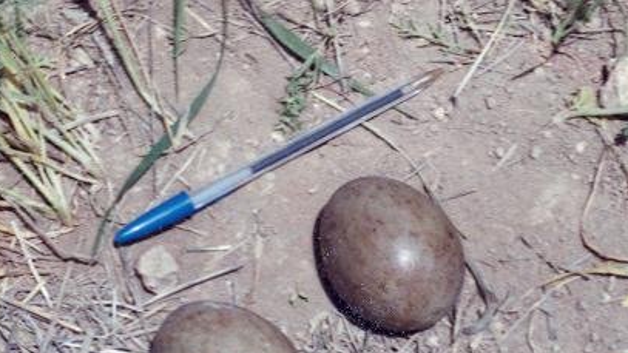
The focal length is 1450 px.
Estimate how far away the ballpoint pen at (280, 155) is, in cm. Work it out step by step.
Edges: (112, 242), (435, 79)
True size across the line of sight ≈ 15.1 cm
Apparent size = √((435 - 112)² + (242 - 79)²) = 362 px
Distance from the camera = focal length · true size / apparent size = 1450 · 15.1 / 362 = 60.5 cm
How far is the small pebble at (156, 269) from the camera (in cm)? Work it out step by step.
Edges: (145, 249), (169, 287)
True size across the line of sight ≈ 1.9 cm
Apparent size = √((169 - 145)² + (287 - 249)²) = 45 px
Distance from the camera = focal length · true size / apparent size = 1450 · 1.9 / 45 = 61.2 cm
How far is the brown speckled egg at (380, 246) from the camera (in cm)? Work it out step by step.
Edges: (390, 178), (390, 335)
True size across the line of sight ≈ 6.2 cm
Apparent size = 335 - 178 = 157 px
Distance from the camera = focal length · true size / apparent size = 1450 · 6.2 / 157 = 57.3 cm
